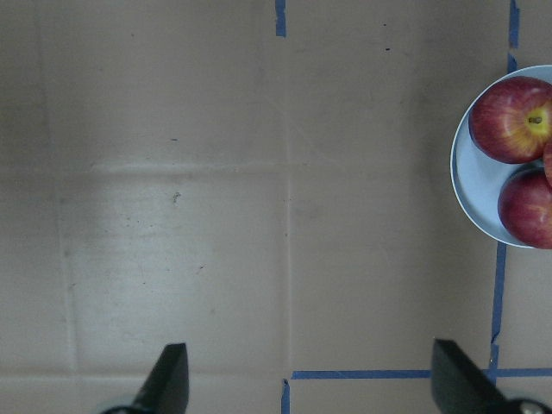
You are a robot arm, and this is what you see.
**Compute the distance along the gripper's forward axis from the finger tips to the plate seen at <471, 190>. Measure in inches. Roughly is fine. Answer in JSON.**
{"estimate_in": 11}

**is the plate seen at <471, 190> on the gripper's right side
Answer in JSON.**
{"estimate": true}

